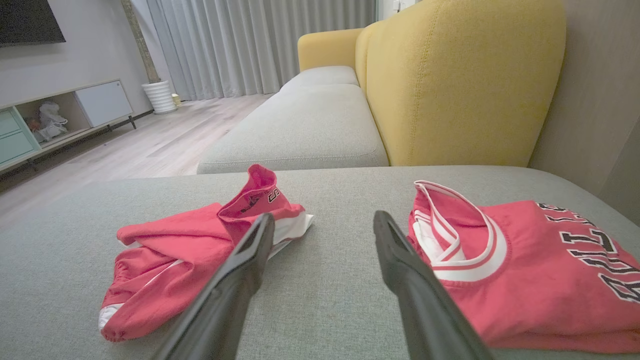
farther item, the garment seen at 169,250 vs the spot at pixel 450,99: The spot at pixel 450,99
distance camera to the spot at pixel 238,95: 3738 mm
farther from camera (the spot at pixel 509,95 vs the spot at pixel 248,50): The spot at pixel 248,50
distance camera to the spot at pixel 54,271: 312 mm
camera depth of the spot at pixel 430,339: 60 mm
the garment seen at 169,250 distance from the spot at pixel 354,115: 775 mm
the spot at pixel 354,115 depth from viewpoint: 884 mm
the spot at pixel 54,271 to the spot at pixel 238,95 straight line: 3926 mm
